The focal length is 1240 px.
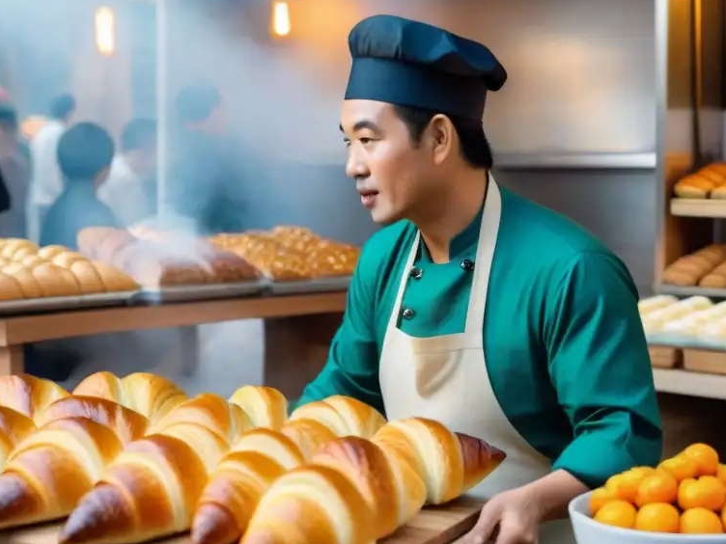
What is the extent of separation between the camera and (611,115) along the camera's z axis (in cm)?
499

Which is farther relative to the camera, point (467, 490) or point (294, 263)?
point (294, 263)

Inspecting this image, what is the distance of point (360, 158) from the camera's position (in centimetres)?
191

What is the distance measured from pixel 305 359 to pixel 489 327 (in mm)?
3419

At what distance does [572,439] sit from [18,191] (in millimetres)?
6824

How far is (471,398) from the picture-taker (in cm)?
196

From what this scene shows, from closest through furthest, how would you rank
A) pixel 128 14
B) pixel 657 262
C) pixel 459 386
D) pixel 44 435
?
1. pixel 44 435
2. pixel 459 386
3. pixel 657 262
4. pixel 128 14

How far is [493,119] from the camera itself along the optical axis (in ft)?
17.5

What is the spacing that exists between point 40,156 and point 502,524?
283 inches

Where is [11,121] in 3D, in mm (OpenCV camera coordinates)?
(-2249, -966, 7871)

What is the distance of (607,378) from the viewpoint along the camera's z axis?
1.79 meters

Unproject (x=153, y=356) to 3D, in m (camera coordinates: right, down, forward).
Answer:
(-0.94, 0.38, 5.56)

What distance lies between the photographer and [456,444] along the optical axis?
5.39 feet

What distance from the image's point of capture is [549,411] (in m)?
1.96

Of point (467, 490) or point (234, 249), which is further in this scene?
point (234, 249)

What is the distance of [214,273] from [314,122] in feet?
4.97

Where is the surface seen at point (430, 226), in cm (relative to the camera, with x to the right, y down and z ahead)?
(11, -7, 203)

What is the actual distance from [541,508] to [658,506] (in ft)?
0.78

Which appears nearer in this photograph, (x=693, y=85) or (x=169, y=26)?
(x=693, y=85)

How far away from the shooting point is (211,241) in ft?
17.2

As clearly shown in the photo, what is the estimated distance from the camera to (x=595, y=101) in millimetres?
5046

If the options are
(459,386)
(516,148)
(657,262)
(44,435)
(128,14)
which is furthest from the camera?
(128,14)

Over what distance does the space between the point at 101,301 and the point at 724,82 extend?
95.8 inches
